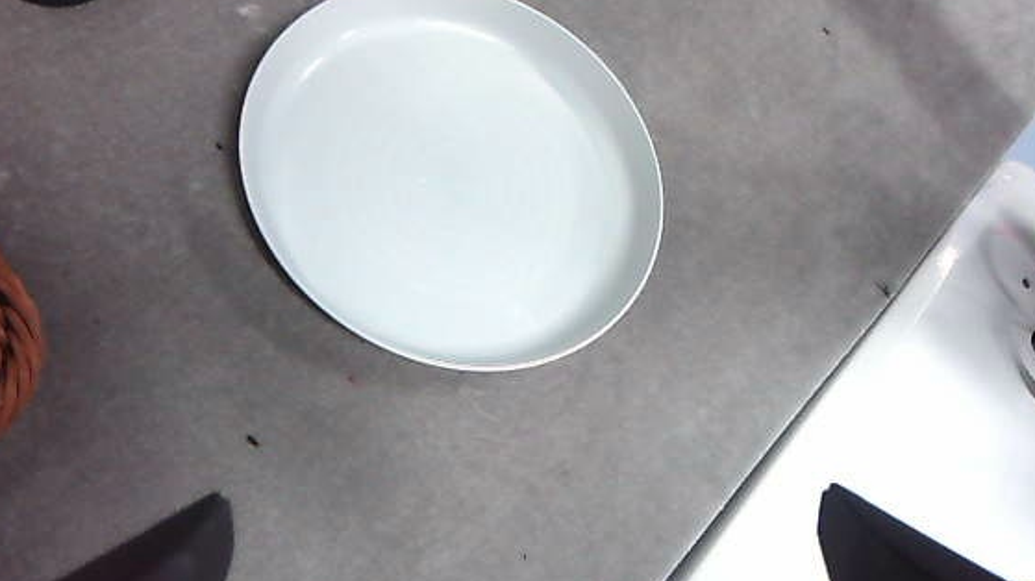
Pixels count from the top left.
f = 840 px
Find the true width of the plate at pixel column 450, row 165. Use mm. Somewhere near 187 mm.
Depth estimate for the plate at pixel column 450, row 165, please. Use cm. Around 37.4 cm.
